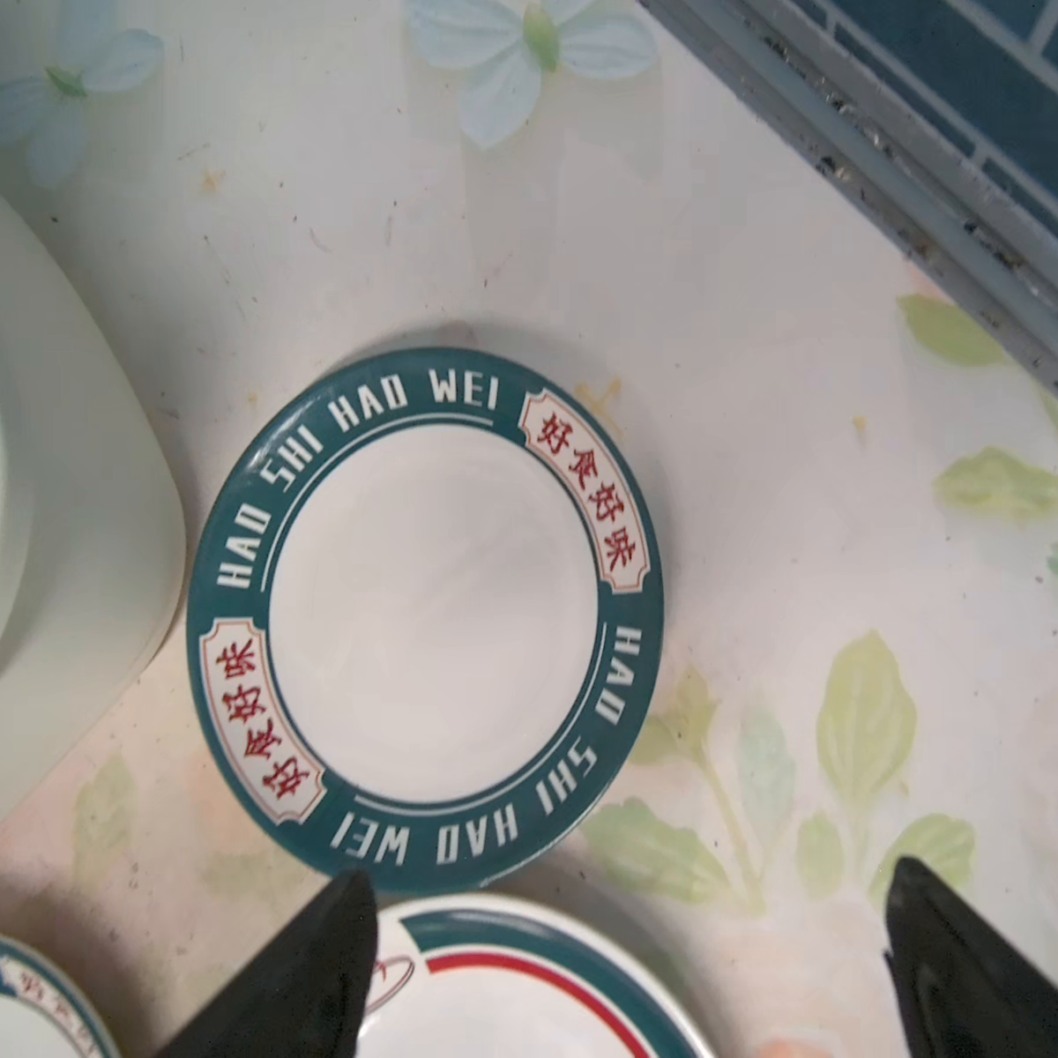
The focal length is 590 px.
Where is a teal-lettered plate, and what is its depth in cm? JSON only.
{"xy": [427, 597], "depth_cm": 23.3}
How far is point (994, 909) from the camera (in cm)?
19.3
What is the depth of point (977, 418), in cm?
21.5
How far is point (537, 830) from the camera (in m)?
0.207
